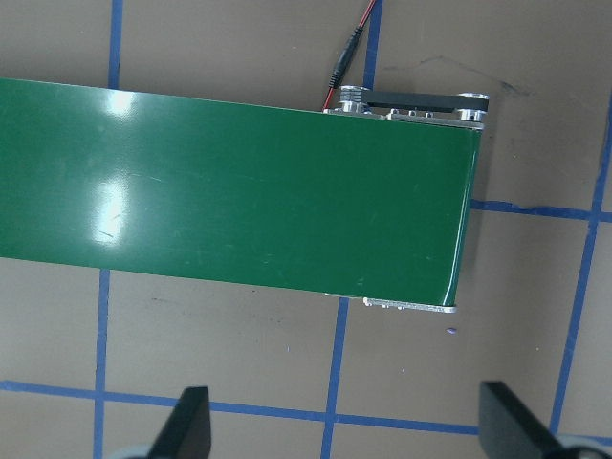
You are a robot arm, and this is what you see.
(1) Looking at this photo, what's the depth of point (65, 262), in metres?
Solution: 0.379 metres
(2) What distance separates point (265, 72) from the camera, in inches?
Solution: 16.5 inches
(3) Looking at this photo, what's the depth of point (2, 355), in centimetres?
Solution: 46.3 centimetres
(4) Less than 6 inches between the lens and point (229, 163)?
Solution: no
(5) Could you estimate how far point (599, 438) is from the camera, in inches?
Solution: 18.7 inches
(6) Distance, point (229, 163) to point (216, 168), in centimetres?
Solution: 1.1 centimetres
